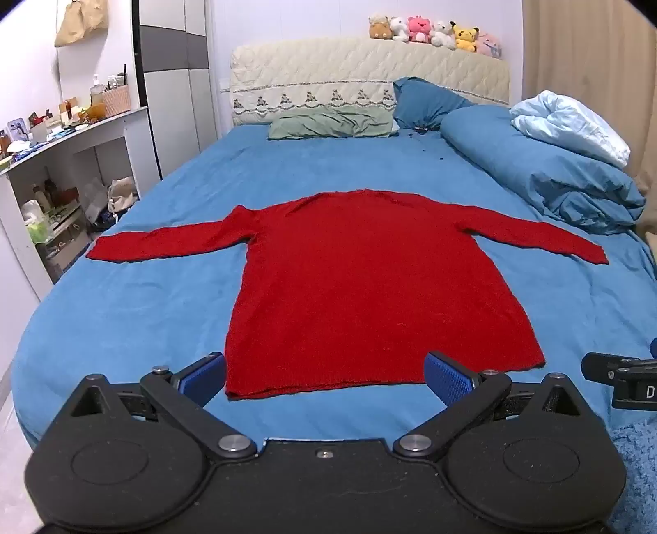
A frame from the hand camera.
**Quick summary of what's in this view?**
A red long-sleeved sweater is spread out on a blue-sheeted bed in a bedroom, with black gripper jaws in the foreground and a row of plush toys along the headboard.

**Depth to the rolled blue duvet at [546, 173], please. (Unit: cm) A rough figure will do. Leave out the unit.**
61

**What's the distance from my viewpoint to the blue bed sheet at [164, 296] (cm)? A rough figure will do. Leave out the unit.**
44

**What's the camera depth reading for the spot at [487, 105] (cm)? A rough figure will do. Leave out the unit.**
104

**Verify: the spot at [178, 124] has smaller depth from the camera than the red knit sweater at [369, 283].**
No

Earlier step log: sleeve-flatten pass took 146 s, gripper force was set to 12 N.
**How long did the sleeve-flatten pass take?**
146 s

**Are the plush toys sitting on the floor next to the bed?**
No, they're lined up on top of the headboard.

